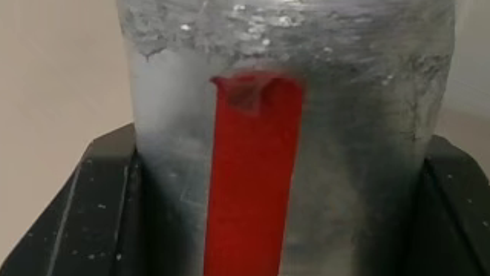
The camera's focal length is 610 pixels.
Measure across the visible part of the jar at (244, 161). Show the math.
Physical size ~ 3.5 cm
Edges: (139, 156), (419, 170)
Size in the image = sqrt((419 - 139)**2 + (170 - 156)**2) = 280 px
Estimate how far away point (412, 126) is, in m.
0.070
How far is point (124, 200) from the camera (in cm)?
7.2
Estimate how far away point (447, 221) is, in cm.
7.0
